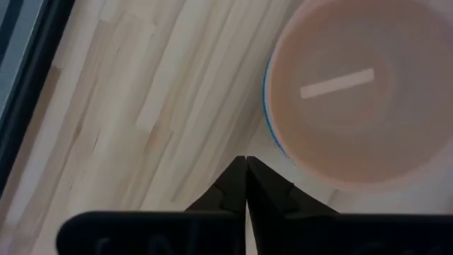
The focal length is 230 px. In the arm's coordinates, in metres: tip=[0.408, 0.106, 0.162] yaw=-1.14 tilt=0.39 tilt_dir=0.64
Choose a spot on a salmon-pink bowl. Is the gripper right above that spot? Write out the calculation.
Salmon-pink bowl: at (333, 103)
Spot straight below the gripper: (249, 151)
Error right in the picture ≈ 0.093 m
Error up in the picture ≈ 0.054 m
Picture right, in the arm's axes = (cos(yaw), sin(yaw)) = (cos(-1.14), sin(-1.14)) = (0.418, -0.909)
Picture up, in the arm's axes = (-sin(yaw), cos(yaw)) = (0.909, 0.418)
Move = error right · picture right + error up · picture up = 0.093 · (0.418, -0.909) + 0.054 · (0.909, 0.418) = (0.088, -0.062) m
Target = tip + move = (0.408, 0.106) + (0.088, -0.062) = (0.496, 0.044) m
Distance to move = √(0.088² + (-0.062)²) = 0.108 m
Lined up (within 0.02 m)? 0.108 ≥ 0.02, so no
